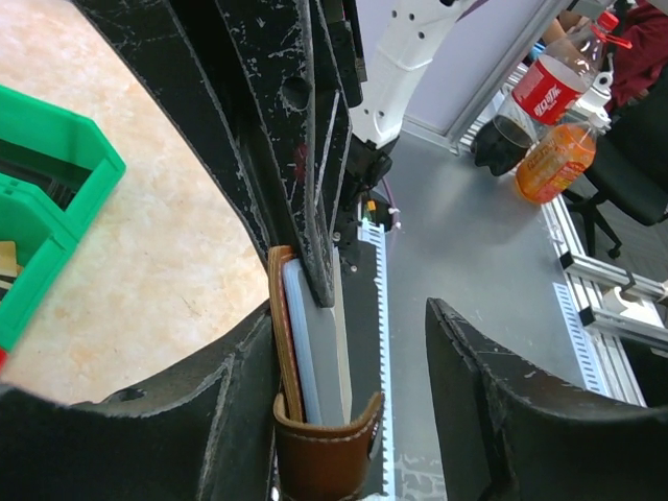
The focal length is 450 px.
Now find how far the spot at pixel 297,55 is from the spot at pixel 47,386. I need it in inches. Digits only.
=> 16.0
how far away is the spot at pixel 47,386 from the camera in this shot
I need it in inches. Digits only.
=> 15.7
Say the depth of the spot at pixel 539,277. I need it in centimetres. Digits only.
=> 78.2
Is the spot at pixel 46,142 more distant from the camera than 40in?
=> no
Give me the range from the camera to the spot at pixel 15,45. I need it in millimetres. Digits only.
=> 615
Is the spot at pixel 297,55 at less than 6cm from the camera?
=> no
